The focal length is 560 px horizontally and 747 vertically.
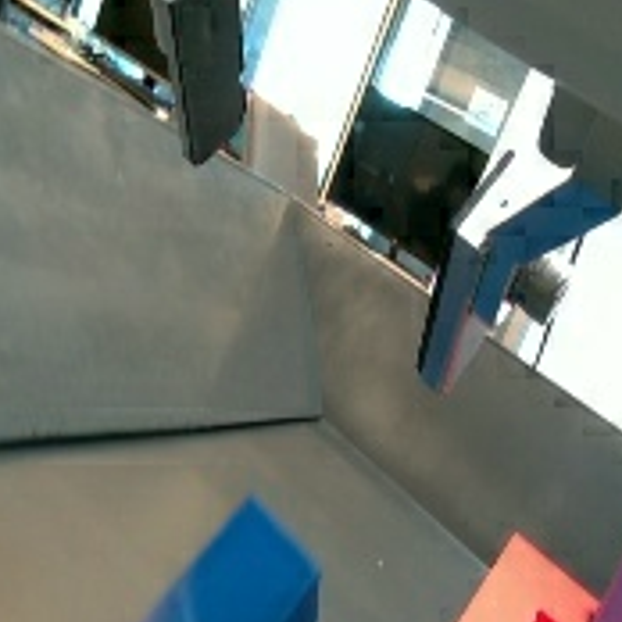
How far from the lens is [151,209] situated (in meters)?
0.447

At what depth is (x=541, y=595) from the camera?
37.9cm

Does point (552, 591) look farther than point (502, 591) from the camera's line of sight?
Yes

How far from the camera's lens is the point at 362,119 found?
2824 millimetres

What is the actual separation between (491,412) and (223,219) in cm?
30.0

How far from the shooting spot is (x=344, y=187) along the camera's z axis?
2834mm

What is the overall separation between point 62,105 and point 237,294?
0.199 metres

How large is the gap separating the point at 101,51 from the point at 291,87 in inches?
41.71

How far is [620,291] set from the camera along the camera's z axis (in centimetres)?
185.9

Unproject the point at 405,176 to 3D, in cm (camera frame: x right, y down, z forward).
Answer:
(44.4, -47.1, 267.5)

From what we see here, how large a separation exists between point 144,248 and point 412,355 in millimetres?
301

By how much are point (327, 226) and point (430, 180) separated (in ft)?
6.760

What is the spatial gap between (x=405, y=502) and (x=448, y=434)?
0.224ft

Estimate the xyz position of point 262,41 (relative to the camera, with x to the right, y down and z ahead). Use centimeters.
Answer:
(-29.3, -121.9, 341.0)

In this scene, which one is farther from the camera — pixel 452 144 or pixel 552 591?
pixel 452 144

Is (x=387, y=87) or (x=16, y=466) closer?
(x=16, y=466)

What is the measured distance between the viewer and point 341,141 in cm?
291.1

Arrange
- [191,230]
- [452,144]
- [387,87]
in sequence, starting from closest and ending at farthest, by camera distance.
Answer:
[191,230] → [452,144] → [387,87]

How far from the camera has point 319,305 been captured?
0.650 metres

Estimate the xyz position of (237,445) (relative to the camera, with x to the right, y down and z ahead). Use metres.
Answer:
(-0.061, 0.083, 0.455)

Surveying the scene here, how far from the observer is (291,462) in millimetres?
483

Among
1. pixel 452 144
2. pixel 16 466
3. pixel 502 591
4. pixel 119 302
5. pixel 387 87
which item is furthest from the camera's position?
pixel 387 87

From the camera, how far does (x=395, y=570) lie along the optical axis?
42.9 cm
